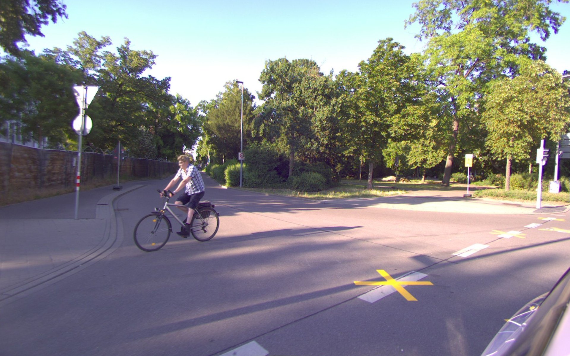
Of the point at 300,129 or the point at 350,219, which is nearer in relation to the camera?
the point at 350,219

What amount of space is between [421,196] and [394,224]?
39.4 feet

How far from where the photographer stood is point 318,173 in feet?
74.8

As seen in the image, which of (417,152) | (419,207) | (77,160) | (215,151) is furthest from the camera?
(417,152)

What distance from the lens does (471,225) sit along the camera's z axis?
28.8ft

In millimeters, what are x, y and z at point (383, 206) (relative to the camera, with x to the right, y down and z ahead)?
(4828, 1457, 13931)

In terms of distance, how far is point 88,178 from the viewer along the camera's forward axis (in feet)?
63.1

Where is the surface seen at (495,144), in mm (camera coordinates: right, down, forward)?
(16058, -2176, 22087)

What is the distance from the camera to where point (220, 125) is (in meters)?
36.2

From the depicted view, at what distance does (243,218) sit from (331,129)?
22.6 meters

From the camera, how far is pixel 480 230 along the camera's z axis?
7.83 m

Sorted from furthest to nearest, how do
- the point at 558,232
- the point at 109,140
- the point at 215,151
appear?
the point at 215,151 → the point at 109,140 → the point at 558,232

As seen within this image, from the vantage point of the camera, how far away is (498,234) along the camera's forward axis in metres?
7.29

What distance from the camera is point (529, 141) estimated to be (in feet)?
77.8

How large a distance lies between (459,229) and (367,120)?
51.8ft

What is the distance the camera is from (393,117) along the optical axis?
20776 mm

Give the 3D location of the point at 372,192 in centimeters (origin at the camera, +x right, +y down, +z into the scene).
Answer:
(652, 123, 2101)

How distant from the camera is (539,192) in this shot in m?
18.6

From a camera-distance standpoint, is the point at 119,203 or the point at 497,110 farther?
the point at 497,110

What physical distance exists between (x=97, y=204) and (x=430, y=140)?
4337 centimetres

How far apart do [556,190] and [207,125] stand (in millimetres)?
34166

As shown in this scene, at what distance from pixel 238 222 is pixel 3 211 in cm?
724

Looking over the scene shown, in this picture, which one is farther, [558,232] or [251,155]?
[251,155]
